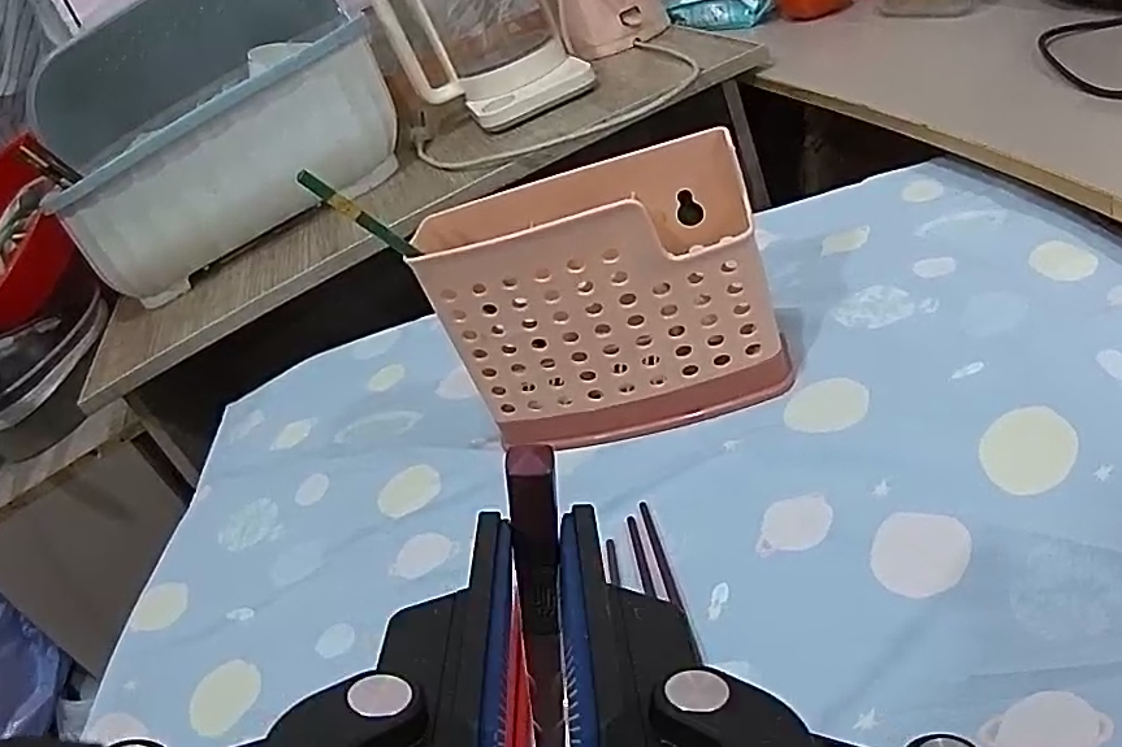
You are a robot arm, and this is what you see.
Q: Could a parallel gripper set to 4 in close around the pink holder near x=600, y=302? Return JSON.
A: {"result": false}
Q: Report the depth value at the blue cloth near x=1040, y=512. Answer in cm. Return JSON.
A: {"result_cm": 31.0}
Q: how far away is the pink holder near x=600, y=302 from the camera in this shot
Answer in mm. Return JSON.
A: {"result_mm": 429}
